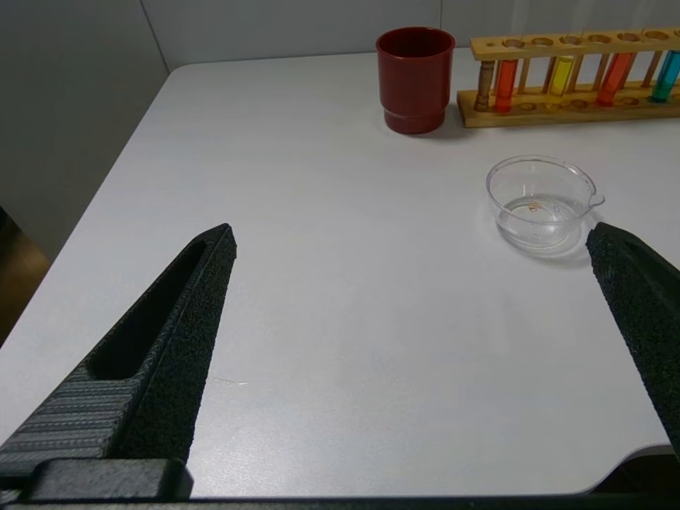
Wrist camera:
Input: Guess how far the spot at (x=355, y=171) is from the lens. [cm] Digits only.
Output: 46
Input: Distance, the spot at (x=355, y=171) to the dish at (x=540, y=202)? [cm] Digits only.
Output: 18
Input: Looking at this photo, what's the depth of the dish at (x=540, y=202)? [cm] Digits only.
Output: 40
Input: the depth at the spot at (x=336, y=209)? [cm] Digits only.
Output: 42
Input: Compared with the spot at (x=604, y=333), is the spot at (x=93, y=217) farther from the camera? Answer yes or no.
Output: Yes.
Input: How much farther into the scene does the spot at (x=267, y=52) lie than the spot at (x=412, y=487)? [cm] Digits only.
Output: 42
